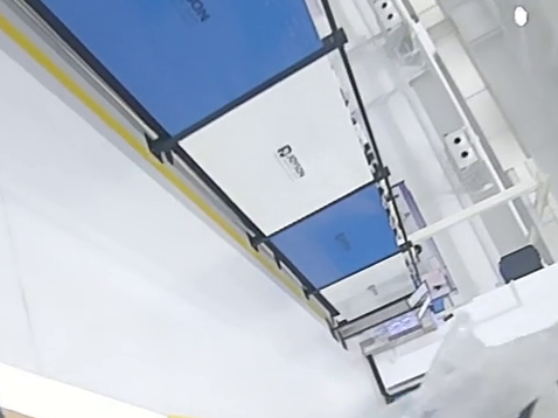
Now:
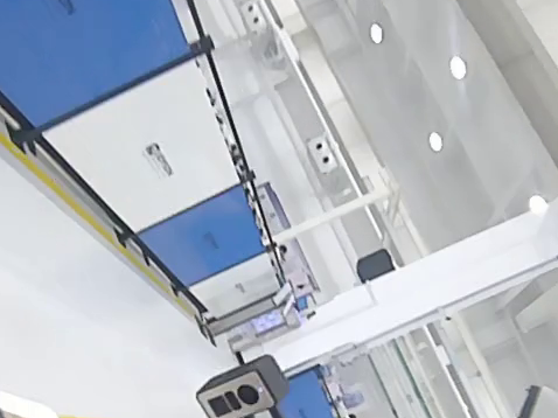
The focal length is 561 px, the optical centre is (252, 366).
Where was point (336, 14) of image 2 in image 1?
[476, 1]
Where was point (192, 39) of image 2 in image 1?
[324, 33]
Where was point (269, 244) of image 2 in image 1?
[403, 244]
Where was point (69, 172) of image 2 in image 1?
[204, 178]
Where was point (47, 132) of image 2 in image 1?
[183, 140]
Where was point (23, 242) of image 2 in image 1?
[157, 247]
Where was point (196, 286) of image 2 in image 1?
[328, 289]
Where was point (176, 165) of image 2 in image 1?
[308, 166]
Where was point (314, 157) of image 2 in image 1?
[452, 152]
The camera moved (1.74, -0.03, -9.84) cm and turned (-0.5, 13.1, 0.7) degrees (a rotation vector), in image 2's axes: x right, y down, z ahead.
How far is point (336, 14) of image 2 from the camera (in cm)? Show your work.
In image 1: (476, 1)
Lens distortion: too large to triangulate
Depth by eye ≈ 718.2 cm
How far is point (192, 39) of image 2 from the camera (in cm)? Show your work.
In image 1: (324, 33)
Lens distortion: too large to triangulate
Depth by eye ≈ 269.4 cm
